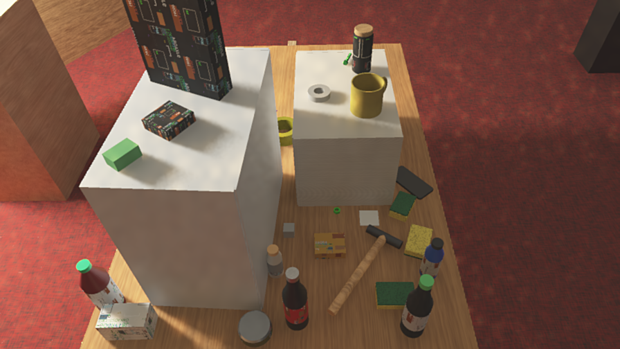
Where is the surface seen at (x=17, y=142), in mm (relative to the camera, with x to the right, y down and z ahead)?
(-1373, -148, 2047)

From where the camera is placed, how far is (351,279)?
3.867ft

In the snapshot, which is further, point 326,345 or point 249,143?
point 326,345

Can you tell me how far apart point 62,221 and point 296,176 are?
5.232 ft

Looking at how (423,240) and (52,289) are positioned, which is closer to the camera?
(423,240)

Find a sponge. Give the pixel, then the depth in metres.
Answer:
(418, 241), 1.254 metres

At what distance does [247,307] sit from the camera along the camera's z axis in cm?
114.4

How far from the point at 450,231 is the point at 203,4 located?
1.70 m

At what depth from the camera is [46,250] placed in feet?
7.01

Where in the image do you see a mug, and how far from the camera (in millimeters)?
(367, 100), 1188 millimeters

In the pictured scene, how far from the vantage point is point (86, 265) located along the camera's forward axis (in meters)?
1.03

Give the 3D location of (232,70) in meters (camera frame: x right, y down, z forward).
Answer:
(-0.192, -0.259, 1.082)

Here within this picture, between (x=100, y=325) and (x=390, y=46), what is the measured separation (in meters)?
1.63

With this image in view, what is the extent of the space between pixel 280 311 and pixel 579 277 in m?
1.52

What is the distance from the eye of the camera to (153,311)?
112.0 centimetres

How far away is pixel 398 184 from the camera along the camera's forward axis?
1444 mm

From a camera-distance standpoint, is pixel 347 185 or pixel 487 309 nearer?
pixel 347 185

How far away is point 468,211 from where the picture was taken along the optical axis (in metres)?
2.23

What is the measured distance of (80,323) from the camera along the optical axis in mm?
1874
